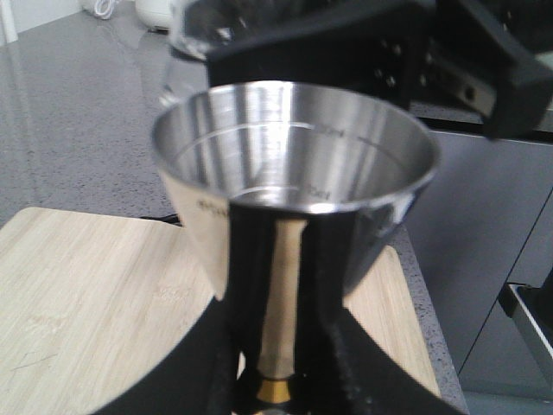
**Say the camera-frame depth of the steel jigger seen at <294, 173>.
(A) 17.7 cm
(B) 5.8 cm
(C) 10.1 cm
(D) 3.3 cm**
C

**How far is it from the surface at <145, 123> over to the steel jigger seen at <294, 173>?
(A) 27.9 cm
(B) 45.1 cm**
B

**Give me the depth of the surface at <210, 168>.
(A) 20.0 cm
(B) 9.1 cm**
B

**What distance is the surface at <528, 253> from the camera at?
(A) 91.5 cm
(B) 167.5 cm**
A

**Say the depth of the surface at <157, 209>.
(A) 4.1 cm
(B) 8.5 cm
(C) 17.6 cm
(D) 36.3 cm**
D

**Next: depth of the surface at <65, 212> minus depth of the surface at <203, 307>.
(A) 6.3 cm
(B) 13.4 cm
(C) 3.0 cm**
A

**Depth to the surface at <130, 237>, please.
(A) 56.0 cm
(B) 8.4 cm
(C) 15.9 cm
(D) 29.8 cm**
D

